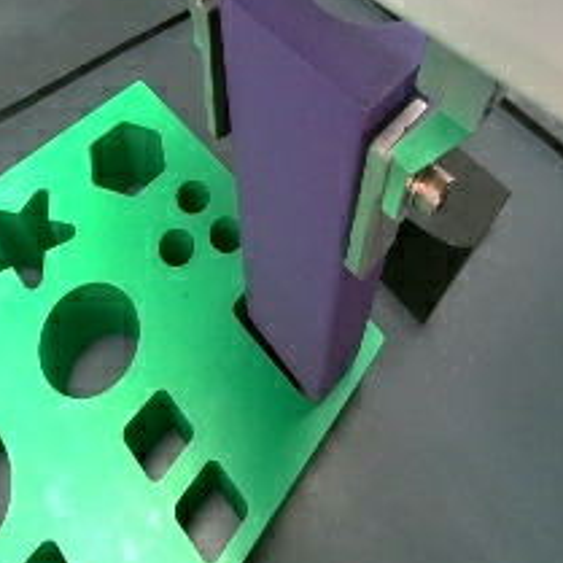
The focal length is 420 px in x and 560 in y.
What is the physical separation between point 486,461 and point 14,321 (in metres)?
0.293

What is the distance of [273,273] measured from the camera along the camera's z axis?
190mm

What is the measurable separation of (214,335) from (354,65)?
154 mm

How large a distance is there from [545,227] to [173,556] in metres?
0.356

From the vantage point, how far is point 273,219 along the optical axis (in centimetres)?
16.6

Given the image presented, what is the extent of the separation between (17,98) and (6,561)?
284mm

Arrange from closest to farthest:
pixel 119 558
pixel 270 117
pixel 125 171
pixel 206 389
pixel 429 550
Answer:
pixel 270 117
pixel 119 558
pixel 206 389
pixel 429 550
pixel 125 171

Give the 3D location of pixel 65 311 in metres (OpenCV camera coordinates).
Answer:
(-0.126, 0.013, 0.241)

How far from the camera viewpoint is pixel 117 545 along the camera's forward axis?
0.190m

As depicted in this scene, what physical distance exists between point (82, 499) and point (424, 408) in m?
0.212

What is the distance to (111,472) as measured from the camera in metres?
0.202

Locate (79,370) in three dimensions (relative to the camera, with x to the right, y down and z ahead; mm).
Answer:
(-129, 43, 266)

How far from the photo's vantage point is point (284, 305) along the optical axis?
0.198 m

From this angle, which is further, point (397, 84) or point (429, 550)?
point (429, 550)

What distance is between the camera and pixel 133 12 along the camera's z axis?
39.1 centimetres

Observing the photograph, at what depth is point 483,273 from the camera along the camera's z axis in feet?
1.121

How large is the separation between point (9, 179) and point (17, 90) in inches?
4.73

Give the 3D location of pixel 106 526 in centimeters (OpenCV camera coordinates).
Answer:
(-8.0, 8.4, 19.2)

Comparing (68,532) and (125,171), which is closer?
(68,532)

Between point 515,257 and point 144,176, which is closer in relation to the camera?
point 144,176

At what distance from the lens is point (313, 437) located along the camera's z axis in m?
0.222

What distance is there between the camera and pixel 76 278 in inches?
9.43

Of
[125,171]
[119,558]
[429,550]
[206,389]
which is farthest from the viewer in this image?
[125,171]
